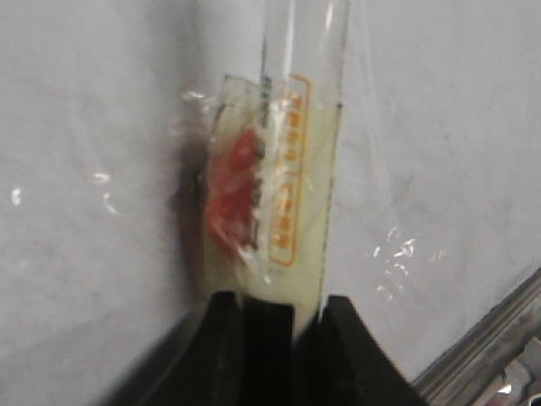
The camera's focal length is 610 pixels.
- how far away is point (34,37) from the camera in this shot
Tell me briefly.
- Roughly 102 millimeters from the viewpoint.
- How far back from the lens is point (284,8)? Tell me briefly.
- Estimated at 91 millimeters.
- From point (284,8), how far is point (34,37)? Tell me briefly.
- Approximately 42 millimeters.
